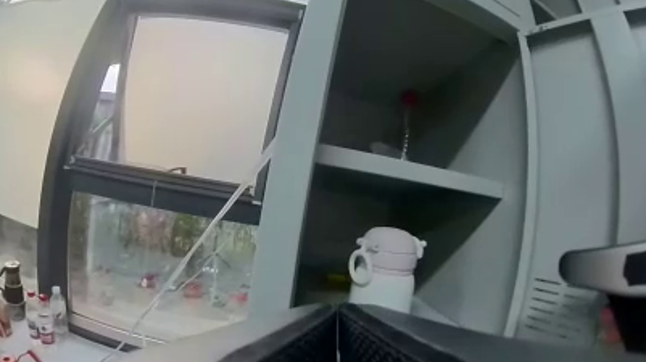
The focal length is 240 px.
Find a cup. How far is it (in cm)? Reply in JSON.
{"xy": [384, 271], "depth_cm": 23.1}
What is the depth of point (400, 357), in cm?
6.5
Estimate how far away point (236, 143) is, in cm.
94.1
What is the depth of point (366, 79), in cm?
51.4
